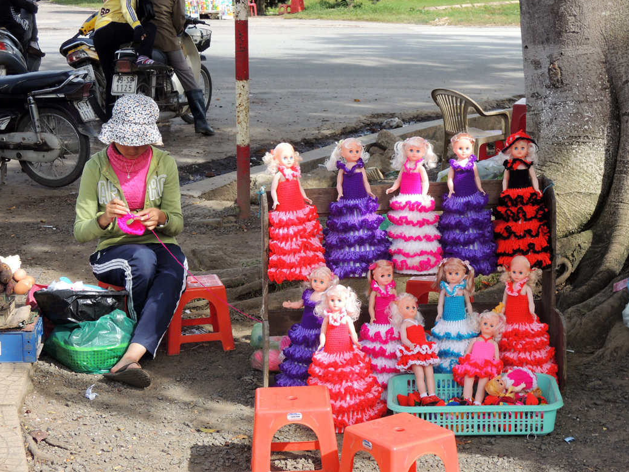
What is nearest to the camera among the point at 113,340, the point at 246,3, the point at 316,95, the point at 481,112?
the point at 113,340

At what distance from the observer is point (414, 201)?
145 inches

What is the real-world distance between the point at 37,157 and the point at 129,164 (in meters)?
3.23

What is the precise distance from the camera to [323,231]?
154 inches

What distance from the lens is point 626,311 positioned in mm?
3973

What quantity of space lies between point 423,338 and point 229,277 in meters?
1.90

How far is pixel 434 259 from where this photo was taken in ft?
12.1

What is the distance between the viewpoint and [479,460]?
3.21m

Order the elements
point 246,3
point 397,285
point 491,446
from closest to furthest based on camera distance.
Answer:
point 491,446, point 397,285, point 246,3

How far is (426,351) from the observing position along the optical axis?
11.4 ft

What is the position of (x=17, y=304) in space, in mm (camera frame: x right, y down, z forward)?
(-1617, 372, 3905)

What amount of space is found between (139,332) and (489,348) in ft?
6.04

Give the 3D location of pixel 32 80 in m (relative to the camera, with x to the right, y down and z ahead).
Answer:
(-2.64, -1.45, 6.71)

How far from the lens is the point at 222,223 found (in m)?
6.40

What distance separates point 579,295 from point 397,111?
6.69 metres

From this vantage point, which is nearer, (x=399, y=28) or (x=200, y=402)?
(x=200, y=402)

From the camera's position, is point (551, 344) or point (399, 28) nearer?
point (551, 344)

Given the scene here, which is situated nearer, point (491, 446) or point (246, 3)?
point (491, 446)

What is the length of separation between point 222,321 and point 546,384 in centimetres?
182

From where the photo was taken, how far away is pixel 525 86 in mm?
4782

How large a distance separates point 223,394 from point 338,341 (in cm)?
77

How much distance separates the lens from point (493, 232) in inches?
149

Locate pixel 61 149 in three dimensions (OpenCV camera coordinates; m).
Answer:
(-2.41, -0.82, 6.83)
